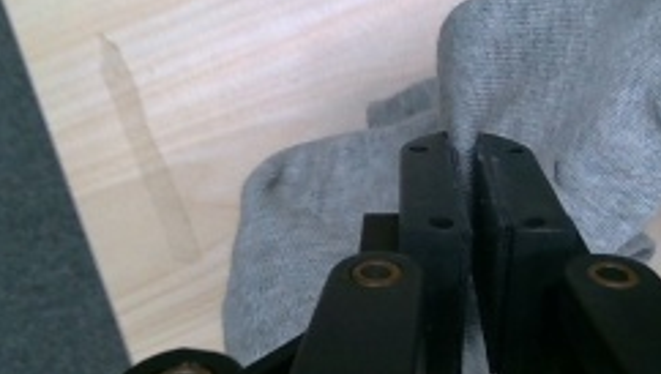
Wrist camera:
The point at 520,96 sits 13 cm from the camera.
Between the point at 517,83 and the point at 318,337, the one that lies farther from the camera is the point at 517,83.
The camera depth at the point at 113,102 is 23 cm.
The distance of the point at 318,337 from the point at 512,116 is about 9 cm.
Measured in 3D, the distance from the point at 520,96 to the point at 113,102 is 16 cm.
Of the pair the point at 512,116 and the point at 86,47, the one farther out is the point at 86,47.
The camera is separated from the point at 233,12 by 22 cm.
